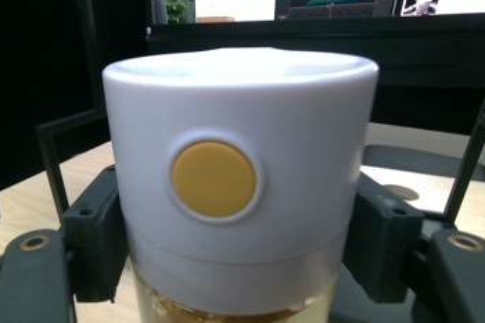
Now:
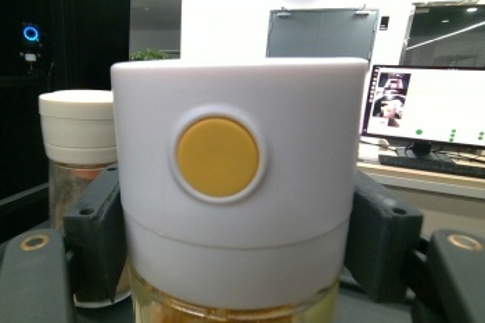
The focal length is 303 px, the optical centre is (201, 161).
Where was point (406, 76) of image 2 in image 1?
out of view
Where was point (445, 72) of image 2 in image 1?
out of view
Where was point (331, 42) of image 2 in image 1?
out of view
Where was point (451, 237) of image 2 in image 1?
on the gripper
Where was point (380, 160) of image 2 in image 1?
hidden
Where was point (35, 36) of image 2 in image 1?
out of view
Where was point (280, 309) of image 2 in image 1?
moved
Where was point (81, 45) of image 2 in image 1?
out of view
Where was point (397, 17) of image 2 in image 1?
out of view
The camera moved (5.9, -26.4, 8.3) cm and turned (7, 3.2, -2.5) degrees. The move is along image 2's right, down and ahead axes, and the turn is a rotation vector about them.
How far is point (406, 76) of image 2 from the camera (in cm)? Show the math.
In image 1: out of view, so can't triangulate
Depth ≈ 143.9 cm
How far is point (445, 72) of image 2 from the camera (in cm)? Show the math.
In image 1: out of view, so can't triangulate
Depth ≈ 136.7 cm
